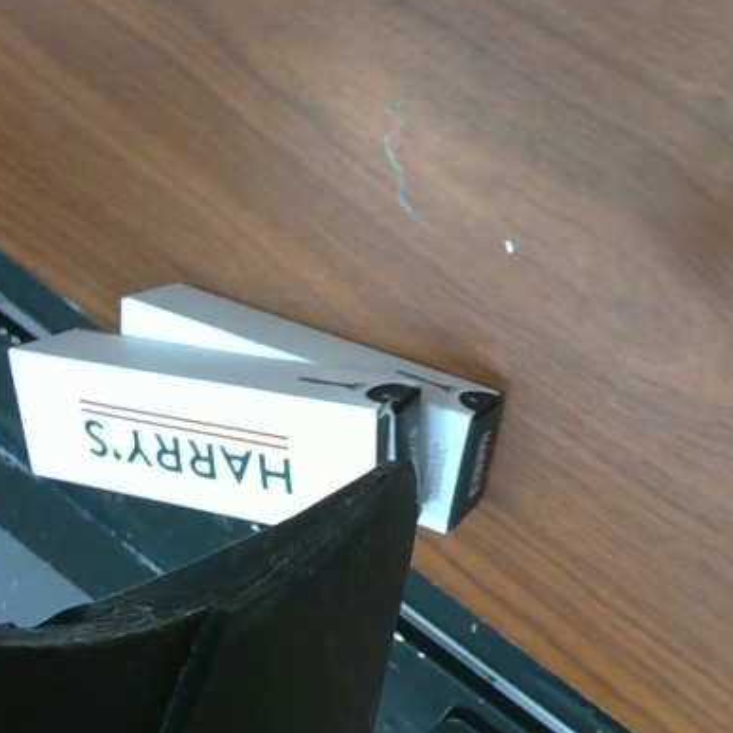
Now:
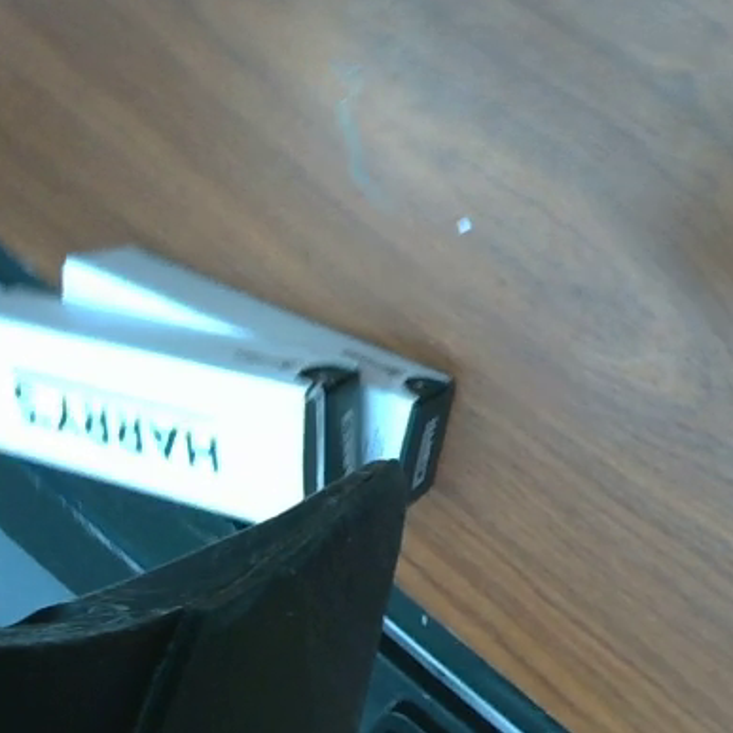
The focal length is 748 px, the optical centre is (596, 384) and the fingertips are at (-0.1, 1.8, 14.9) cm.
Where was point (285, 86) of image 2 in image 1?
[332, 123]
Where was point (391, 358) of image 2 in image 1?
[441, 376]
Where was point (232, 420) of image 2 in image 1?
[303, 442]
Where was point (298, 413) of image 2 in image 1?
[370, 432]
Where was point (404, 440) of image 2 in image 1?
[463, 453]
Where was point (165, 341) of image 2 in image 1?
[228, 371]
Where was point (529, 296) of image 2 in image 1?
[573, 311]
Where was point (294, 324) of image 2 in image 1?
[346, 348]
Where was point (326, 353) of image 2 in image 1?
[382, 373]
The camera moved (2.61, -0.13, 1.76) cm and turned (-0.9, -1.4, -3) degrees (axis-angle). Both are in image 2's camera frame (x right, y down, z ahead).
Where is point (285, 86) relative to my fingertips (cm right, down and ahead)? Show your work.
Match in image 1: (332, 123)
Lens distortion: small
Corrected for the turn = (332, 123) rotated by (0.9, 1.4, 3) degrees = (365, 99)
Parallax in x = 365 - 285 = 80 px
Pixels from centre = 365 - 596 = -231 px
Depth = (focal length * move right - pixels from centre * move ahead) / parallax = (748 * 2.61 - (-231) * 1.76) / 80 = (1952.28 - (-406.56)) / 80 = 2358.84 / 80 = 29.5 cm
Right of the camera: about -12.4 cm
Down from the camera: about -11.9 cm
Offset = (right, down, depth) - fingertips = (-12.4, -11.9, 29.5) - (-0.1, 1.8, 14.9) = (-12.3, -13.7, 14.6) cm
Between the fingers? no
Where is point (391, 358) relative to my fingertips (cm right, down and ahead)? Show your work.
Match in image 1: (441, 376)
Lens distortion: small
Corrected for the turn = (441, 376) rotated by (0.9, 1.4, 3) degrees = (461, 357)
Parallax in x = 461 - 391 = 70 px
Pixels from centre = 461 - 596 = -135 px
Depth = (focal length * move right - pixels from centre * move ahead) / parallax = (748 * 2.61 - (-135) * 1.76) / 70 = (1952.28 - (-237.6)) / 70 = 2189.88 / 70 = 31.3 cm
Right of the camera = (x - centre x) * depth / focal length = (391 - 596) * 31.3 / 748 = -8.6 cm
Down from the camera = (y - centre y) * depth / focal length = (358 - 384) * 31.3 / 748 = -1.1 cm
Offset = (right, down, depth) - fingertips = (-8.6, -1.1, 31.3) - (-0.1, 1.8, 14.9) = (-8.5, -2.9, 16.4) cm
Between the fingers? no
